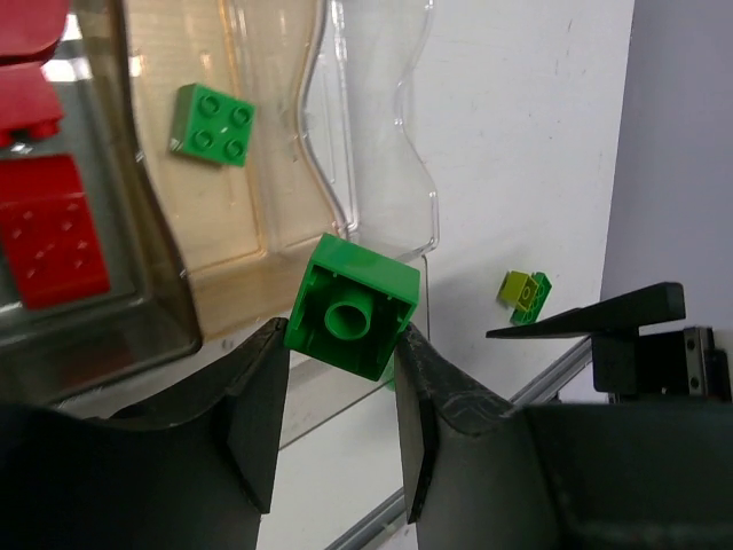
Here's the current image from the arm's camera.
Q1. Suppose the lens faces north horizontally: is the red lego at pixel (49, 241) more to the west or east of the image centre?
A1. West

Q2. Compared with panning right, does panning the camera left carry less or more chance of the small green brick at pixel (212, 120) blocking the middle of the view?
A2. More

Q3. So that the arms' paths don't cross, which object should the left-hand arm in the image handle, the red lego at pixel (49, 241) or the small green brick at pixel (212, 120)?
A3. The red lego

